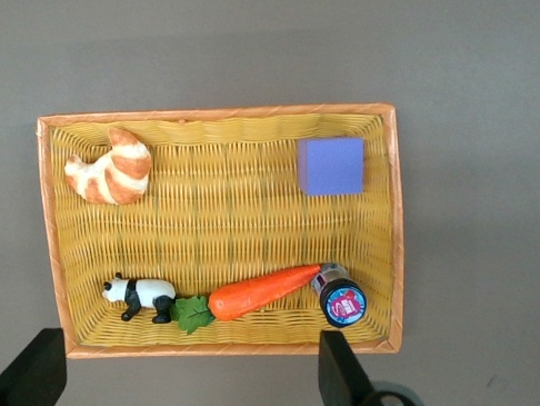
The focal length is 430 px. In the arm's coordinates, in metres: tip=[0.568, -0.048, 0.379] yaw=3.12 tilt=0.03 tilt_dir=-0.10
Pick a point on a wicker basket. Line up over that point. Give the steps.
Wicker basket: pixel (223, 215)
Where the gripper would land: (220, 216)
Error right in the image ≈ 0.004 m
Error up in the image ≈ 0.001 m
Image right, in the arm's axes = (cos(yaw), sin(yaw)) = (cos(3.12), sin(3.12)) = (-1.000, 0.022)
Image up, in the arm's axes = (-sin(yaw), cos(yaw)) = (-0.022, -1.000)
Move = error right · image right + error up · image up = 0.004 · (-1.000, 0.022) + 0.001 · (-0.022, -1.000) = (-0.004, -0.001) m
New position = tip + move = (0.568, -0.048) + (-0.004, -0.001) = (0.564, -0.049) m
Distance to move = √((-0.004)² + (-0.001)²) = 0.004 m
Lined up before the move (within 0.02 m)? 0.004 < 0.02, so yes
